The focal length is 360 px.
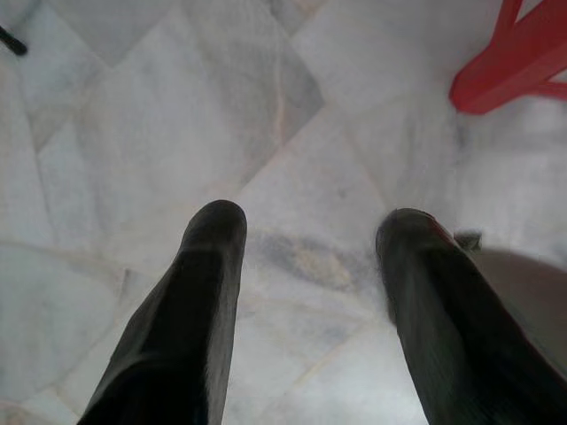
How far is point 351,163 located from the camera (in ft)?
2.041

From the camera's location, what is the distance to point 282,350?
0.644m

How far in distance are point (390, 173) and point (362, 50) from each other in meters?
0.218

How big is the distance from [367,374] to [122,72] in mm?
710

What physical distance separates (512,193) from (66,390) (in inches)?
36.85

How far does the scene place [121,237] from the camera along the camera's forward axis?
68.1 centimetres

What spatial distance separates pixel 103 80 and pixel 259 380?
0.631 m

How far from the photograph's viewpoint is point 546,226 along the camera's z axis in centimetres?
59.4

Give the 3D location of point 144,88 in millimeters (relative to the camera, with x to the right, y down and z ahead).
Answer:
(-260, -230, 663)

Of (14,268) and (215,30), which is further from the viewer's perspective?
(14,268)

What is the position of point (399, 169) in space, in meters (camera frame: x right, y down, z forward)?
(0.196, -0.074, 0.614)

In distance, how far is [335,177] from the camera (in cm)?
62.6

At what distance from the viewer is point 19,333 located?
0.752 m

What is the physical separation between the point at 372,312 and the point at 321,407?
196 mm

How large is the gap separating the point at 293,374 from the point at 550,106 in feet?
2.071

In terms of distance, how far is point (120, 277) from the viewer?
0.687 metres

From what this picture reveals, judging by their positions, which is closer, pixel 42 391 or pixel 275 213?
pixel 275 213

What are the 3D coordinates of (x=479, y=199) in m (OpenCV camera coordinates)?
(0.329, -0.022, 0.603)

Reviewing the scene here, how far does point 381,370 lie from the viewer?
62.6 centimetres

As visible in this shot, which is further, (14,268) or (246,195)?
(14,268)

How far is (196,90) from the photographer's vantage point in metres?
0.651
